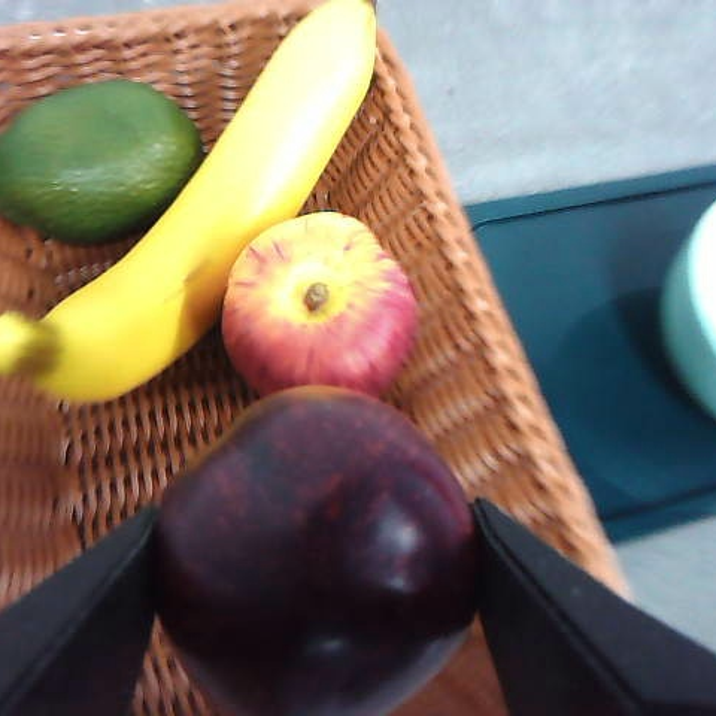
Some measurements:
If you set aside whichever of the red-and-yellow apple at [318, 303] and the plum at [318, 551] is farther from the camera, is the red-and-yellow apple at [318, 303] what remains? no
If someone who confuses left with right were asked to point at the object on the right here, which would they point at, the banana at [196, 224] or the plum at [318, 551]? the banana
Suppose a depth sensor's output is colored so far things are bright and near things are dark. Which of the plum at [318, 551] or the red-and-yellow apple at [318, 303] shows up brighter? the red-and-yellow apple
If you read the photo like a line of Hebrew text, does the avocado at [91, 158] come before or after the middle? after
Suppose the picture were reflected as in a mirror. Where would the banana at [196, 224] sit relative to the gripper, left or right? right
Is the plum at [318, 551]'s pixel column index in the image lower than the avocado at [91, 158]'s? no
